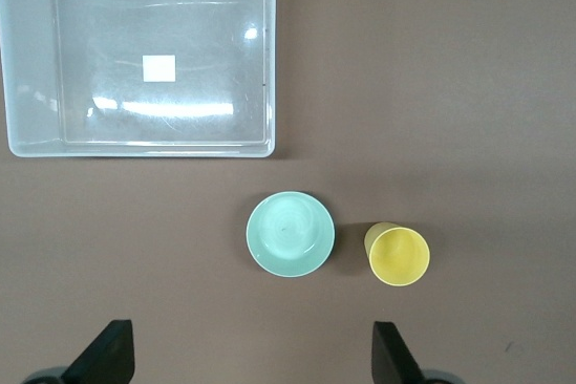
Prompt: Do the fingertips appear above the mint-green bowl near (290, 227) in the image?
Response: no

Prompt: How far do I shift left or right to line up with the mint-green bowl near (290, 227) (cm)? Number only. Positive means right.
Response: 3

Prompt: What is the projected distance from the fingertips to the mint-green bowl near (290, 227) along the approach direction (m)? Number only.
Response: 0.43

